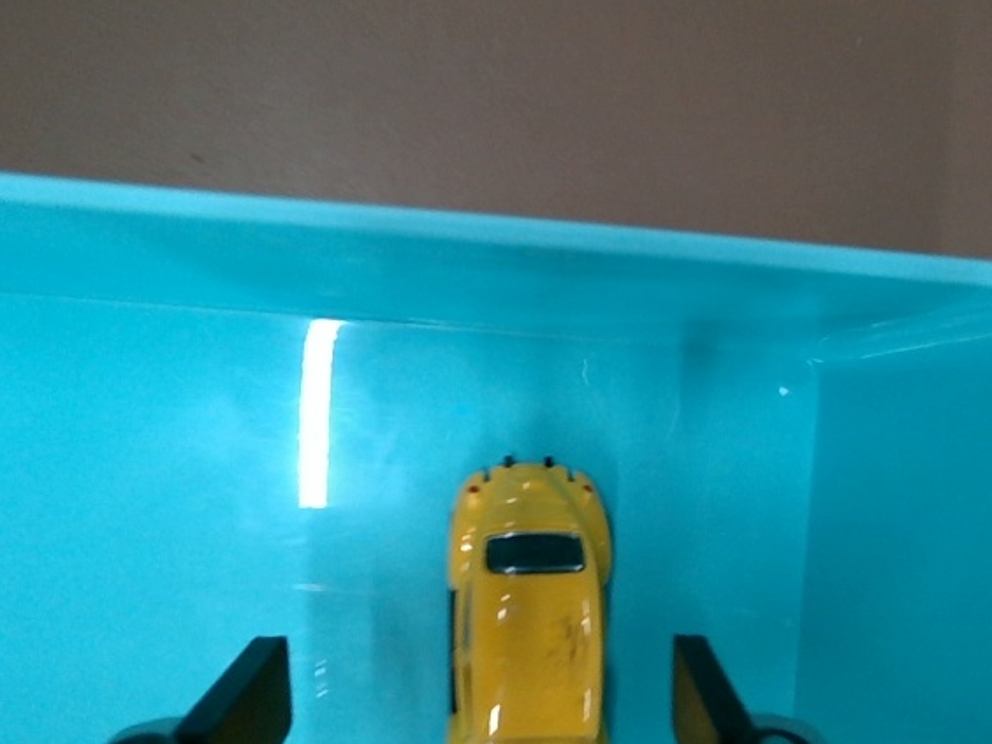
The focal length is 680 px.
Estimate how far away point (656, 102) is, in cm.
21.3
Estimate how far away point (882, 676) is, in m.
0.180
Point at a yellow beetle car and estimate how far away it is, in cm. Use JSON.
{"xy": [528, 641], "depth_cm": 17.2}
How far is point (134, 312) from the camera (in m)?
0.199
